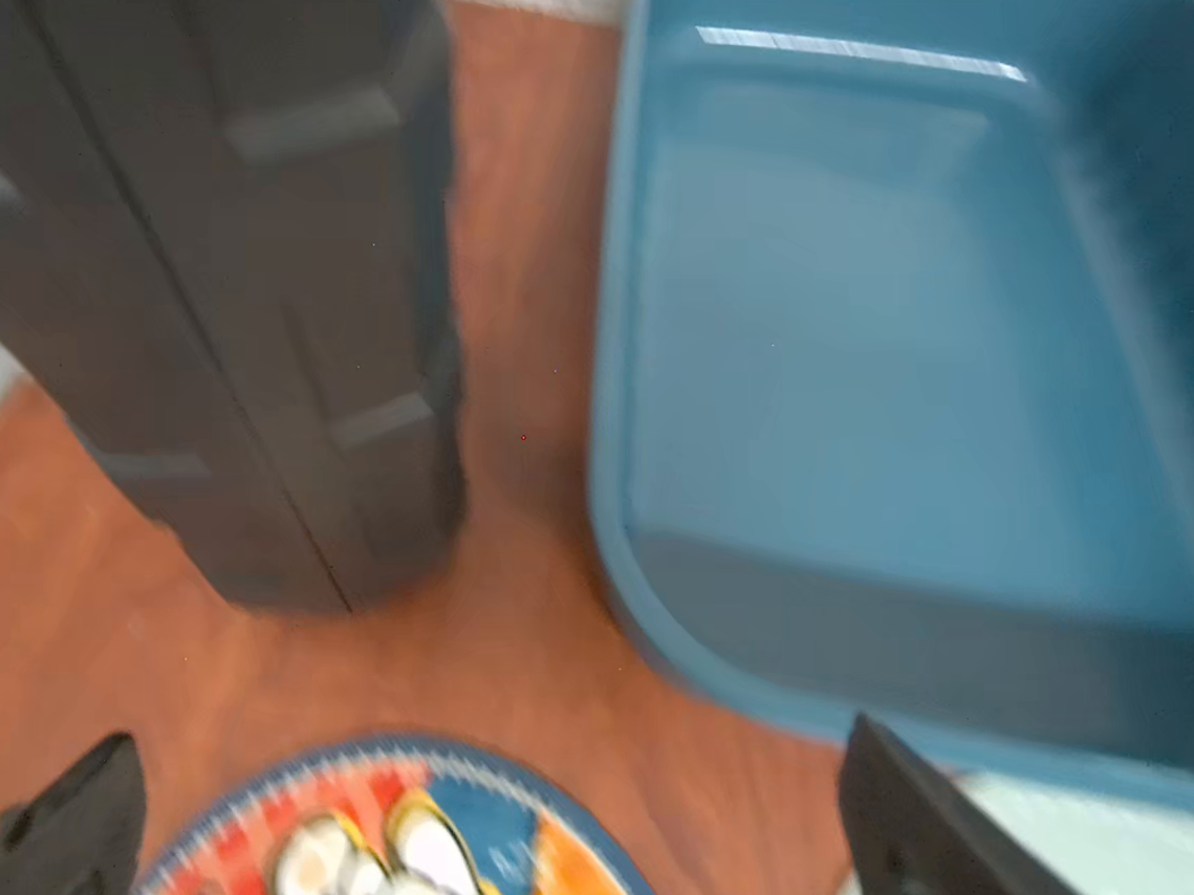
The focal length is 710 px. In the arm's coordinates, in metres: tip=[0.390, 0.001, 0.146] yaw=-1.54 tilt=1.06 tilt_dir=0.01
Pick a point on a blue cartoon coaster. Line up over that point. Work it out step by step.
Blue cartoon coaster: at (412, 878)
Where the gripper would land: (479, 801)
Error right in the picture ≈ -0.019 m
Error up in the picture ≈ -0.017 m
Picture right, in the arm's axes = (cos(yaw), sin(yaw)) = (cos(-1.54), sin(-1.54)) = (0.031, -1.000)
Picture up, in the arm's axes = (-sin(yaw), cos(yaw)) = (1.000, 0.031)
Move = error right · picture right + error up · picture up = -0.019 · (0.031, -1.000) + (-0.017) · (1.000, 0.031) = (-0.018, 0.018) m
Goal = tip + move = (0.390, 0.001) + (-0.018, 0.018) = (0.372, 0.019) m
Distance to move = √((-0.018)² + 0.018²) = 0.025 m
Lined up before the move (within 0.02 m)? 0.025 ≥ 0.02, so no
